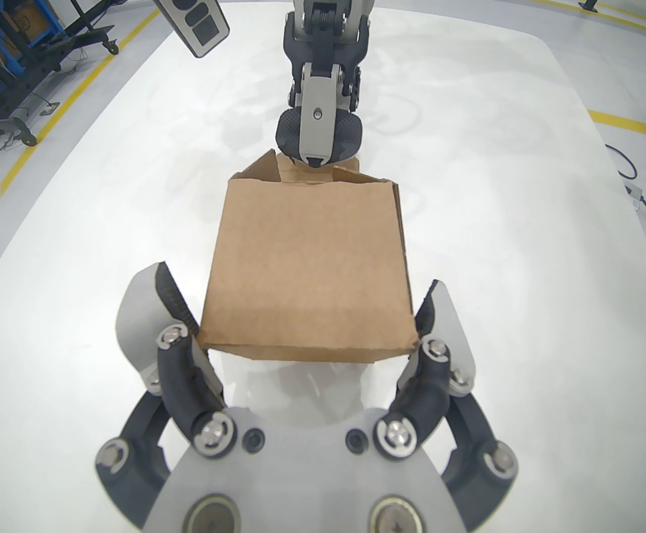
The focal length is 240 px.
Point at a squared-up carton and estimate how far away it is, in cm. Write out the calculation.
Pixel: (308, 262)
Edges: (215, 246), (408, 282)
Span in pixels = sqrt((408 - 215)**2 + (282 - 246)**2) = 196 px
True span ~ 8.2 cm
Distance = focal length * true span / span in pixels = 240 * 8.2 / 196 = 10.0 cm
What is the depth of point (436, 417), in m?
0.065
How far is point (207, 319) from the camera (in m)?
0.094
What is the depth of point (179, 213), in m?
0.211
